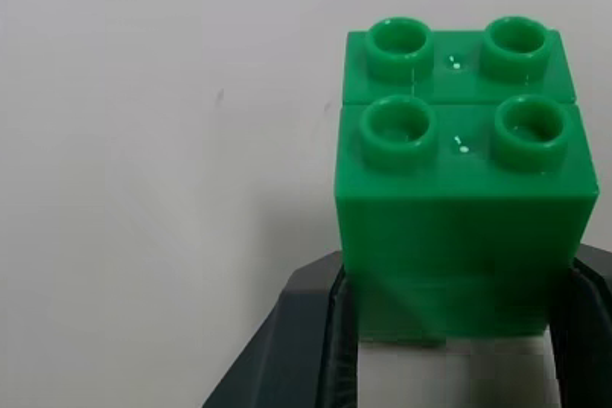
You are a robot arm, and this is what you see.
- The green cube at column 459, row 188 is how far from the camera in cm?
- 7.7cm
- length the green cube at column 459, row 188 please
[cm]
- 5.0cm
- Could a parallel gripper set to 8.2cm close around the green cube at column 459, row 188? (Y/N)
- Y
